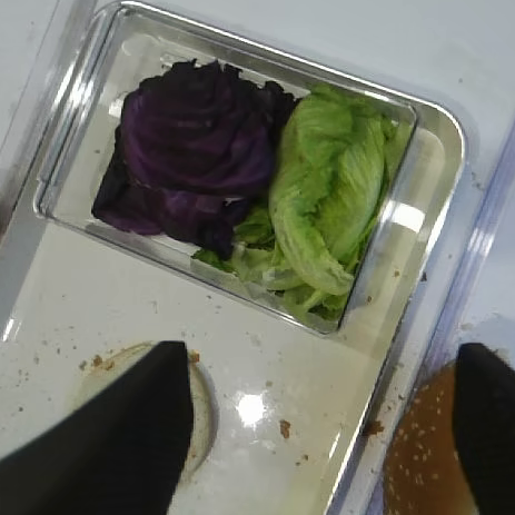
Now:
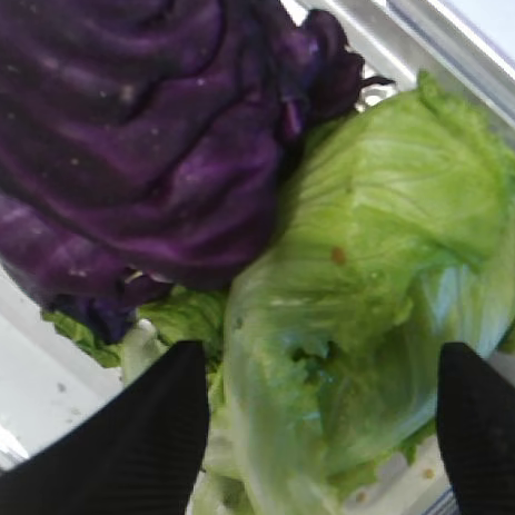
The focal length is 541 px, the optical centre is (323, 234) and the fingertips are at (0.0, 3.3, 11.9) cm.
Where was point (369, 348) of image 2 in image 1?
[328, 193]
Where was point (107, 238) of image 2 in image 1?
[213, 185]
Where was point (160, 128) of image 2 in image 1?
[222, 132]
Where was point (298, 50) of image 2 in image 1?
[264, 96]
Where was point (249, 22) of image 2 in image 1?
[243, 92]
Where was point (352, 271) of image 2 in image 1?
[307, 162]
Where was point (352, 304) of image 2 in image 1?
[313, 176]
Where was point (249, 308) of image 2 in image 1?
[277, 200]
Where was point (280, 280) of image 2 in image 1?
[285, 182]
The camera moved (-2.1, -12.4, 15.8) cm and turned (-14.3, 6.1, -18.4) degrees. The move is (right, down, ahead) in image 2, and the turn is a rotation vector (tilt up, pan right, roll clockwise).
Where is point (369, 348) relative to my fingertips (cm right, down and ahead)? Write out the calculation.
In image 1: (328, 193)
Lens distortion: small
With the camera's turn undone = (328, 193) rotated by (14.3, -6.1, 18.4) degrees = (306, 48)
Disparity in y = 48 - 348 = -300 px
Pixels from centre = 48 - 234 = -186 px
Depth = (focal length * move down - pixels from centre * move ahead) / disparity = (541 * (-12.4) - (-186) * 15.8) / (-300) = (-6708.4 - (-2938.8)) / (-300) = -3769.6 / (-300) = 12.6 cm
Right of the camera = (x - centre x) * depth / focal length = (369 - 323) * 12.6 / 541 = 1.1 cm
Down from the camera = (y - centre y) * depth / focal length = (348 - 234) * 12.6 / 541 = 2.7 cm
Offset = (right, down, depth) - fingertips = (1.1, 2.7, 12.6) - (0.0, 3.3, 11.9) = (1.1, -0.6, 0.7) cm
If I closed now, would that point be between the fingertips? maybe
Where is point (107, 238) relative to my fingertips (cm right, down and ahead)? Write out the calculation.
In image 1: (213, 185)
Lens distortion: small
With the camera's turn undone = (213, 185) rotated by (14.3, -6.1, 18.4) degrees = (189, -5)
Disparity in y = -5 - 238 = -243 px
Pixels from centre = -5 - 234 = -239 px
Depth = (focal length * move down - pixels from centre * move ahead) / disparity = (541 * (-12.4) - (-239) * 15.8) / (-243) = (-6708.4 - (-3776.2)) / (-243) = -2932.2 / (-243) = 12.1 cm
Right of the camera = (x - centre x) * depth / focal length = (107 - 323) * 12.1 / 541 = -4.8 cm
Down from the camera = (y - centre y) * depth / focal length = (238 - 234) * 12.1 / 541 = 0.1 cm
Offset = (right, down, depth) - fingertips = (-4.8, 0.1, 12.1) - (0.0, 3.3, 11.9) = (-4.8, -3.2, 0.2) cm
If I closed now, would that point be between the fingertips? no
